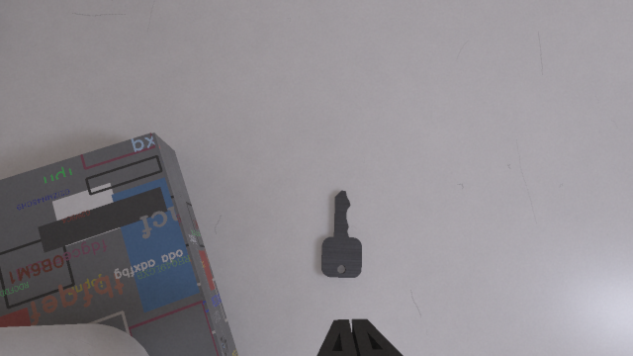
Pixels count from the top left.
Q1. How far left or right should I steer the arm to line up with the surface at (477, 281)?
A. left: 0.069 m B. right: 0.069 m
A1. B.

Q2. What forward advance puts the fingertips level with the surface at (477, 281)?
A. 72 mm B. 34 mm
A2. A.

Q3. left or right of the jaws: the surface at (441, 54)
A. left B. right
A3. B.

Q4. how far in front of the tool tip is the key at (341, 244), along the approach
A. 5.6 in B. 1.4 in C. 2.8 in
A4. C.

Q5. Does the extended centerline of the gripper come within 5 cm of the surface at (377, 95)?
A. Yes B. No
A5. B.

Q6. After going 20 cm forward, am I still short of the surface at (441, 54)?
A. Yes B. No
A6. B.

